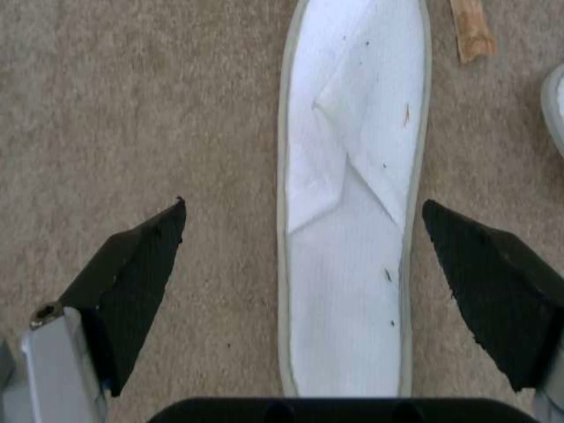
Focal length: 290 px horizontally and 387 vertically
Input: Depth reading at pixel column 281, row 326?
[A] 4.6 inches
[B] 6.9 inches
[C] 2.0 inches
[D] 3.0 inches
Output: B
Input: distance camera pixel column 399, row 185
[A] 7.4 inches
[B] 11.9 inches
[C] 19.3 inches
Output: A
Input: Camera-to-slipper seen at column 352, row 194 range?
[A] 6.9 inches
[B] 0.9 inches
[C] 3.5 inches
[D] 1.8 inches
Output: A
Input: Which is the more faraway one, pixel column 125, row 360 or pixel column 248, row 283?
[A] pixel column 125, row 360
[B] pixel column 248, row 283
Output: B
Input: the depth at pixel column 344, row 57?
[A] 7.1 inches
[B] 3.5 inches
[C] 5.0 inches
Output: A
